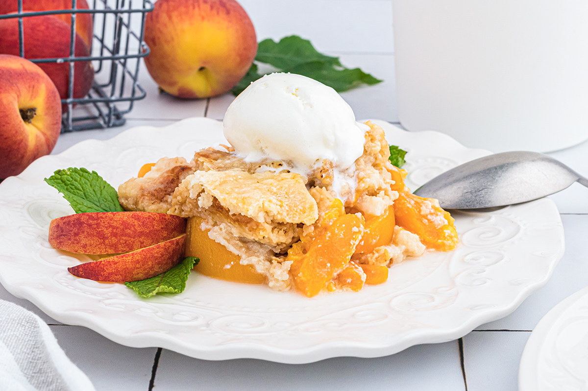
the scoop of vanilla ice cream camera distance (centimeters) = 37.6
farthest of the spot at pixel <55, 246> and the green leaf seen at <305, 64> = green leaf seen at <305, 64>
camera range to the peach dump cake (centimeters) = 36.2
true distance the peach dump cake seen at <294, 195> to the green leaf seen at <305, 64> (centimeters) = 26.5
